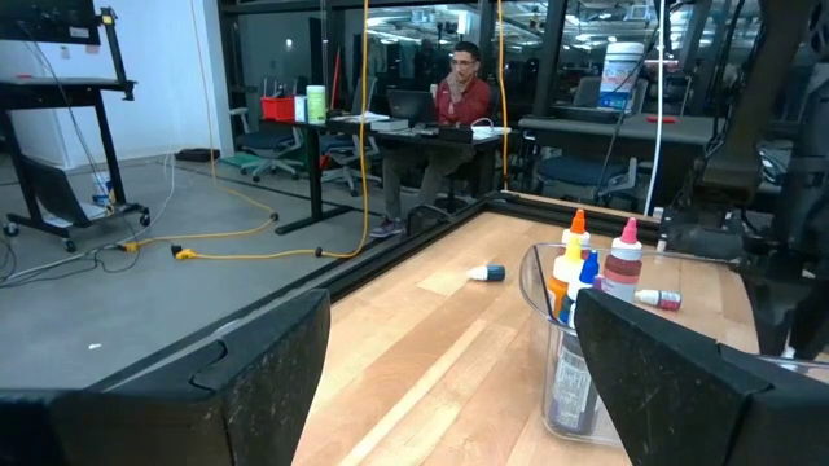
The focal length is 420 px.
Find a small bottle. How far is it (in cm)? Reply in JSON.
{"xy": [623, 263], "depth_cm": 42.3}
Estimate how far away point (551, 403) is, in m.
0.31
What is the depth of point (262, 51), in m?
4.43
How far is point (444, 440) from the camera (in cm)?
30.7
